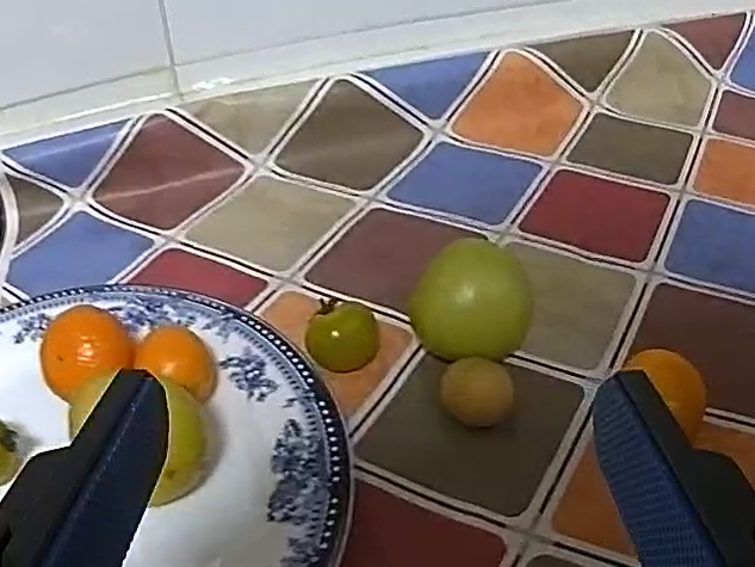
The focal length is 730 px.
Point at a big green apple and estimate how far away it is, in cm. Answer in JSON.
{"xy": [469, 295], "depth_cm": 27.2}
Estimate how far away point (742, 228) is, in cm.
35.6
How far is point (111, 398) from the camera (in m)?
0.104
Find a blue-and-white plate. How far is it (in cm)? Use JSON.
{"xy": [321, 460], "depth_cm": 24.2}
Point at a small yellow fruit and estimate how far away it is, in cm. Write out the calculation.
Pixel: (476, 389)
Opposite edges: (439, 392), (514, 392)
Size in the image = 514 − 439 = 75 px
True size ≈ 2.8 cm
Distance = focal length × true size ÷ size in the image = 730 × 2.8 ÷ 75 = 27.3 cm
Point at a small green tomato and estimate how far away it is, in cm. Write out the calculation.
Pixel: (340, 334)
Opposite edges: (304, 338), (381, 338)
Size in the image = 381 − 304 = 77 px
True size ≈ 3.1 cm
Distance = focal length × true size ÷ size in the image = 730 × 3.1 ÷ 77 = 29.4 cm
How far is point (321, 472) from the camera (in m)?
0.238
